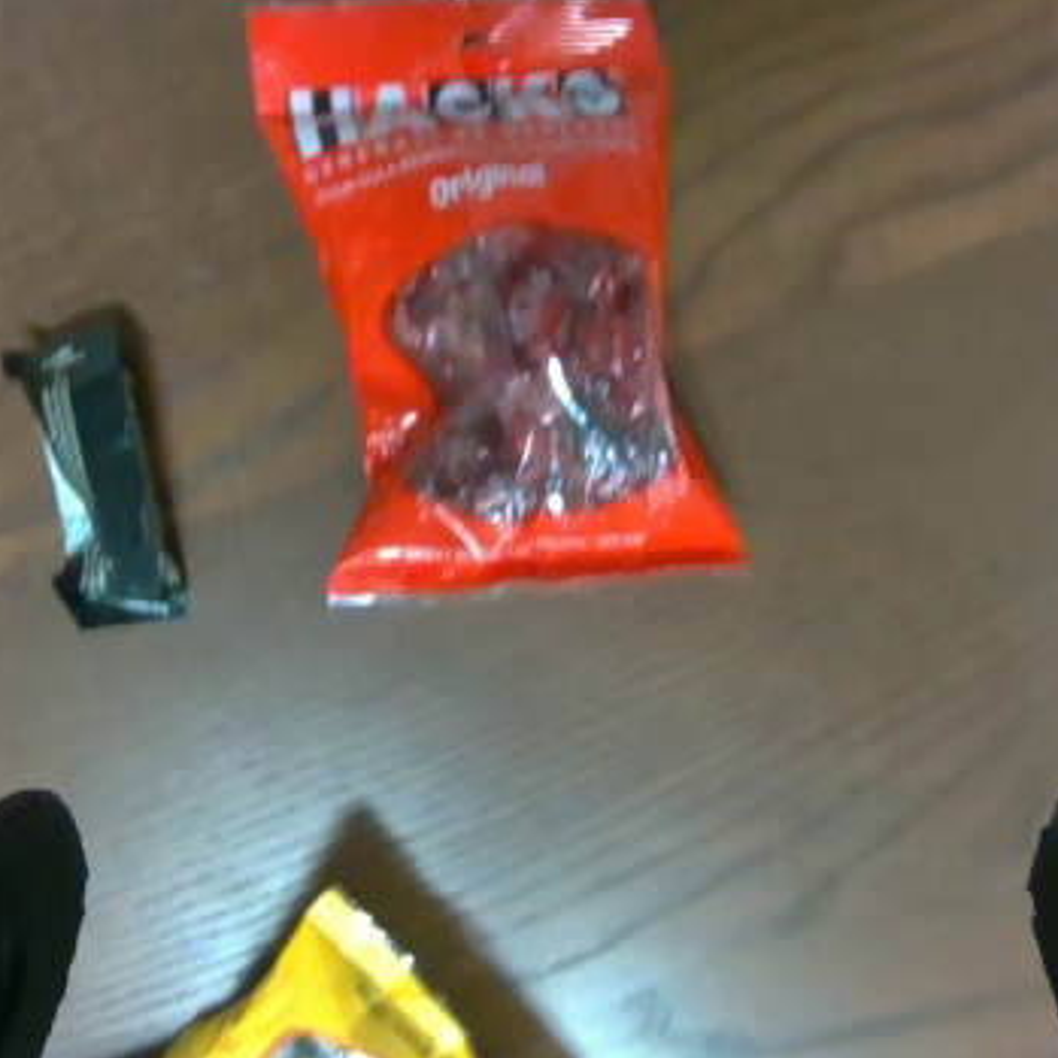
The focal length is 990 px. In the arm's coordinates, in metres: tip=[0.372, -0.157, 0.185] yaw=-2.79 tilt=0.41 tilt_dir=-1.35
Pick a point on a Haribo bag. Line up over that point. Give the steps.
Haribo bag: pixel (462, 104)
Going straight down, the gripper lands at: (517, 613)
Offset right in the image ≈ -0.017 m
Offset up in the image ≈ 0.137 m
Image right, in the arm's axes = (cos(yaw), sin(yaw)) = (cos(-2.79), sin(-2.79)) = (-0.939, -0.344)
Image up, in the arm's axes = (-sin(yaw), cos(yaw)) = (0.344, -0.939)
Move = offset right × image right + offset up × image up = -0.017 × (-0.939, -0.344) + 0.137 × (0.344, -0.939) = (0.063, -0.123) m
Target = tip + move = (0.372, -0.157) + (0.063, -0.123) = (0.435, -0.280) m
Length of the move = √(0.063² + (-0.123)²) = 0.138 m
Lined up to begin with (within 0.02 m)? 0.138 ≥ 0.02, so no
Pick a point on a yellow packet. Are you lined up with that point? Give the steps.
Yellow packet: pixel (341, 1004)
Going straight down, the gripper lands at: (517, 613)
Offset right in the image ≈ -0.047 m
Offset up in the image ≈ -0.102 m
Image right, in the arm's axes = (cos(yaw), sin(yaw)) = (cos(-2.79), sin(-2.79)) = (-0.939, -0.344)
Image up, in the arm's axes = (-sin(yaw), cos(yaw)) = (0.344, -0.939)
Move = offset right × image right + offset up × image up = -0.047 × (-0.939, -0.344) + (-0.102) × (0.344, -0.939) = (0.009, 0.112) m
Target = tip + move = (0.372, -0.157) + (0.009, 0.112) = (0.381, -0.045) m
Length of the move = √(0.009² + 0.112²) = 0.112 m
Lined up (within 0.02 m)? 0.112 ≥ 0.02, so no
